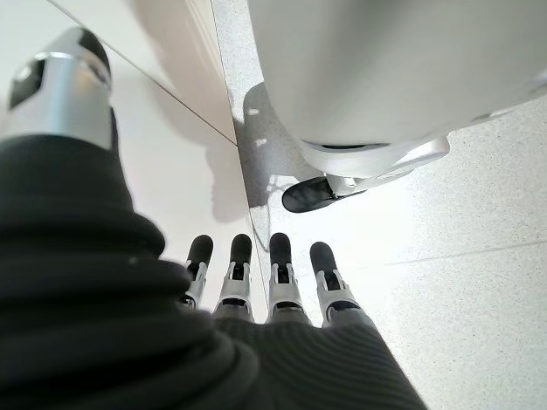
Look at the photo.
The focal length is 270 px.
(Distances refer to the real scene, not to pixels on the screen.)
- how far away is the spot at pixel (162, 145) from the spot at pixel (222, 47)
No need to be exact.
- 48 cm.
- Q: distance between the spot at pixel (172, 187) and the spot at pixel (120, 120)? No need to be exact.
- 8 cm.
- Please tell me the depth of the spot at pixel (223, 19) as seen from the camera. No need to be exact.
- 62 cm.
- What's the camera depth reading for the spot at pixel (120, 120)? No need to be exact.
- 20 cm.
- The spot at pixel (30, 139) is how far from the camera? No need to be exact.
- 6 cm.
